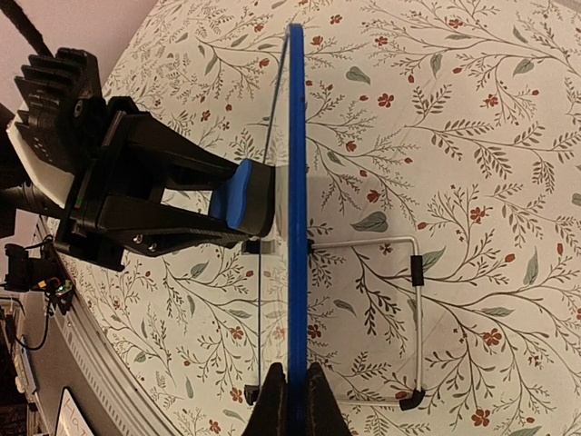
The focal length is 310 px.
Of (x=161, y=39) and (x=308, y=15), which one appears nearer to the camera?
(x=308, y=15)

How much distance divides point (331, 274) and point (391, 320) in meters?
0.069

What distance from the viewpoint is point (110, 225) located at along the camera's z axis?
0.136 meters

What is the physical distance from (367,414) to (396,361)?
0.198 ft

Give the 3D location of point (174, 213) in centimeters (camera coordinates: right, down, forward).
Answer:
(-6.0, -0.2, 15.1)

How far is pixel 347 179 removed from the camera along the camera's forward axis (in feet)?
0.955

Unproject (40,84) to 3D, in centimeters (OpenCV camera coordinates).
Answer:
(-8.3, -4.4, 7.2)

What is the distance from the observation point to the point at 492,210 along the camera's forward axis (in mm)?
228

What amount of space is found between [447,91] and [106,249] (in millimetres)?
315

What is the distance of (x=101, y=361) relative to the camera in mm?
415

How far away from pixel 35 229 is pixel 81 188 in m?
0.760

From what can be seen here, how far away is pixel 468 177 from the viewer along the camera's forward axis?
0.792 ft

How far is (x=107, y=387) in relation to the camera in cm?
40.1

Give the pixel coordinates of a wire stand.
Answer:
[419, 331]

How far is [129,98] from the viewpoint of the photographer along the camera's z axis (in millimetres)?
165

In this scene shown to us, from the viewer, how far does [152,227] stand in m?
0.145

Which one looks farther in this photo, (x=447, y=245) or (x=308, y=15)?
(x=308, y=15)

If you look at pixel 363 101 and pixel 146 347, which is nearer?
pixel 363 101

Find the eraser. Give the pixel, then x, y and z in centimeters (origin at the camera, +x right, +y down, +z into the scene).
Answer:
[240, 195], at (-2.6, -1.0, 15.1)
